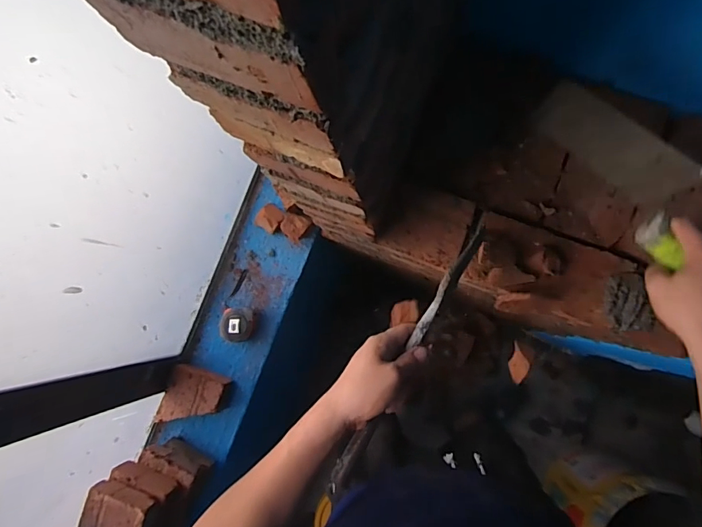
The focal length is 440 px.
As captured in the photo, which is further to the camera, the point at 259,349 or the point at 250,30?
the point at 259,349

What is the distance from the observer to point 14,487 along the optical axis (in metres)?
0.540

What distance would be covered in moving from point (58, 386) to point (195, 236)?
0.969 ft

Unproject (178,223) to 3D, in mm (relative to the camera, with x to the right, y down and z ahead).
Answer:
(-265, -62, 677)

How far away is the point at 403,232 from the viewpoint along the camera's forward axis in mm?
644

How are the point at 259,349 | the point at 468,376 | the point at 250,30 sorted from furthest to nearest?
the point at 468,376 → the point at 259,349 → the point at 250,30

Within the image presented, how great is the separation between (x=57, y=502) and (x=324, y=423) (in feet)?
1.551

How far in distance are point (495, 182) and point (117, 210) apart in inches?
20.58

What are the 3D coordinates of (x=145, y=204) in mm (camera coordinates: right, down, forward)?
(-272, -79, 584)

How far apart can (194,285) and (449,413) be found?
2.981 feet

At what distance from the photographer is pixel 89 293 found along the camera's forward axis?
548mm

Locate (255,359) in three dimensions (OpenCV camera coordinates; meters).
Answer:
(-0.182, 0.182, 0.843)

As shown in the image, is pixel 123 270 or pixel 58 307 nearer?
pixel 58 307

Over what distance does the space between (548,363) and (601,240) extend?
78.0 centimetres

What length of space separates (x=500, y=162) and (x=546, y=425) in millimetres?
1030

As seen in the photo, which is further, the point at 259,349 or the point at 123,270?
the point at 259,349

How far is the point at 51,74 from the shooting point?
402 millimetres

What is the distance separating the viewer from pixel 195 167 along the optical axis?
676mm

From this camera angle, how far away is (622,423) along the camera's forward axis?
1.426m

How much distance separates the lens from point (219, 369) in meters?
0.856

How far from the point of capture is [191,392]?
0.815 metres

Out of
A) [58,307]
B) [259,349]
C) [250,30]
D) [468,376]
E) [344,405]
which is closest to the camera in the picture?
[250,30]

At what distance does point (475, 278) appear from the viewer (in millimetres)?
629
